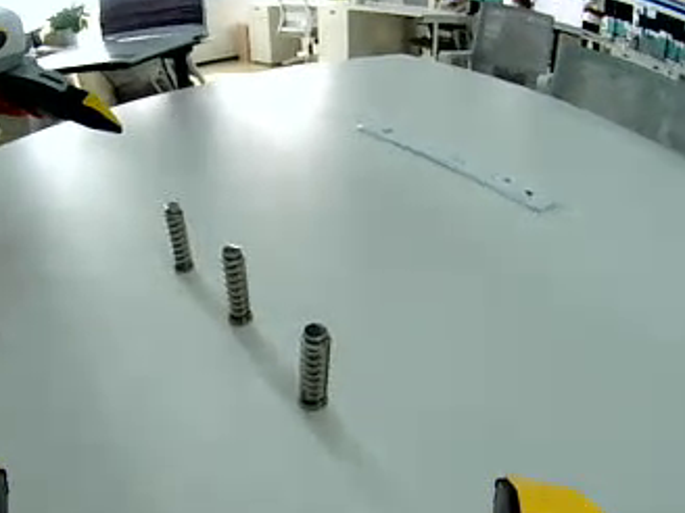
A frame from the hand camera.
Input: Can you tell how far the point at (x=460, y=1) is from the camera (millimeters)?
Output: Around 3598 mm.
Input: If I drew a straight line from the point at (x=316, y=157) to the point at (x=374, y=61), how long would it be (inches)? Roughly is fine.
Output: Looks like 27 in.
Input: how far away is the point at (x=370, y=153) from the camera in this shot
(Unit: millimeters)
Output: Its depth is about 546 mm.
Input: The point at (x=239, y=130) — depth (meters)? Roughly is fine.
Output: I'd say 0.61 m.
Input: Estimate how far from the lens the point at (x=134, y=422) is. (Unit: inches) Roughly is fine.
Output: The camera is 9 in from the point at (x=134, y=422).
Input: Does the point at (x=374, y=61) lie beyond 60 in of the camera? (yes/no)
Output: no
